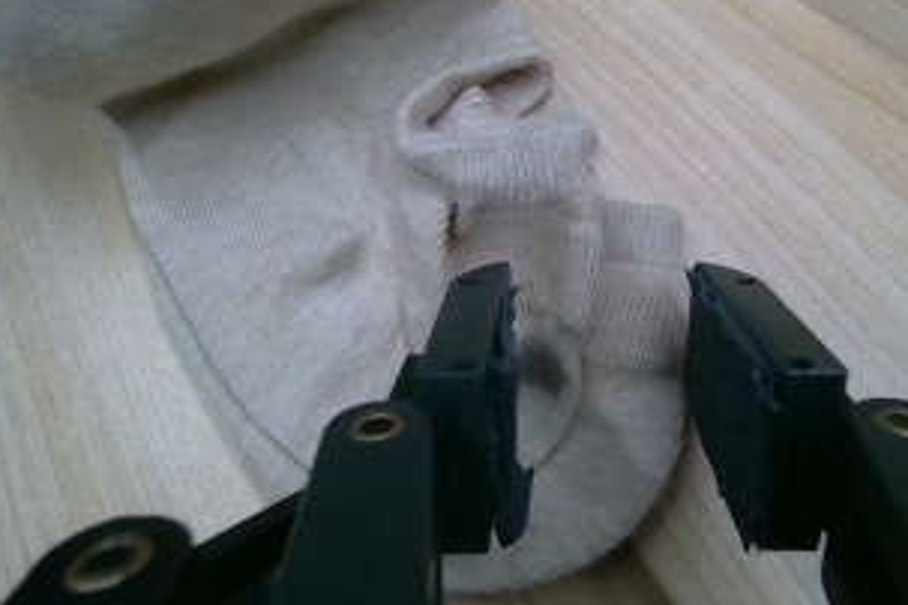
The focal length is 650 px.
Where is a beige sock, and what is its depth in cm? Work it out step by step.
Pixel: (352, 142)
Endpoints: (166, 316), (540, 51)
Size in the image = √((540 - 166)² + (316 - 51)²) = 458 px
Physical size ≈ 8.6 cm
Depth = focal length × physical size / size in the image = 650 × 8.6 / 458 = 12.2 cm
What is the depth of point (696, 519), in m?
0.104
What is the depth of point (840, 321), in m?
0.119
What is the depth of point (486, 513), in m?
0.068
